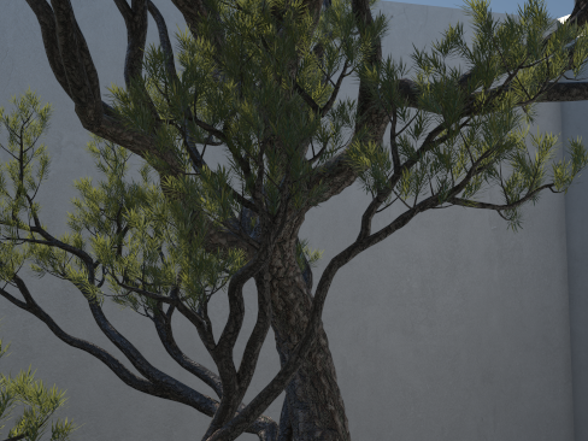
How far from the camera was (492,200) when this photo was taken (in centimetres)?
614

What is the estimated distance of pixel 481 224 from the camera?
610cm

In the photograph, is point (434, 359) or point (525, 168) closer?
point (525, 168)

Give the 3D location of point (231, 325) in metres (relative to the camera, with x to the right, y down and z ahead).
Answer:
(-0.11, 0.18, 1.87)

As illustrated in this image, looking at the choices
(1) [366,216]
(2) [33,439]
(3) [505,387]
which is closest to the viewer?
(2) [33,439]

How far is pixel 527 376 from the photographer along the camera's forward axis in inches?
243

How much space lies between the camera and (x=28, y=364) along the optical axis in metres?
4.98

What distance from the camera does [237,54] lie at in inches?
71.7

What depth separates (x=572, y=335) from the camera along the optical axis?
630cm

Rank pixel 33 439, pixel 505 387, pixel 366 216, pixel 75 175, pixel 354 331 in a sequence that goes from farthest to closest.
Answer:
pixel 505 387 > pixel 354 331 > pixel 75 175 > pixel 366 216 > pixel 33 439

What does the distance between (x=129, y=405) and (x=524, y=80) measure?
3.82 m

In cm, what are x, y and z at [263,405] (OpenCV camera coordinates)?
(-5, 32, 182)

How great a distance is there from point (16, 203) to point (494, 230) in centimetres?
392

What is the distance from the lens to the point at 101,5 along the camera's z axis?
5.25 m

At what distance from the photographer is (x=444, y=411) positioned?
233 inches

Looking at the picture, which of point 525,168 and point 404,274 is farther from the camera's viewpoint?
point 404,274

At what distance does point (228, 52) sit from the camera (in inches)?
71.5

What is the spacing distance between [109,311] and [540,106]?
2.85 meters

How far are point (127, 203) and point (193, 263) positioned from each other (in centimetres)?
113

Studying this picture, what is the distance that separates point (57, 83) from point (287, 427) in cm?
309

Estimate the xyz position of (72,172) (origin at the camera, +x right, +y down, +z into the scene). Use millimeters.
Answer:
(-1023, -216, 5133)

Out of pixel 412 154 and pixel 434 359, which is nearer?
pixel 412 154

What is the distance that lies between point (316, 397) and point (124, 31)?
329 cm
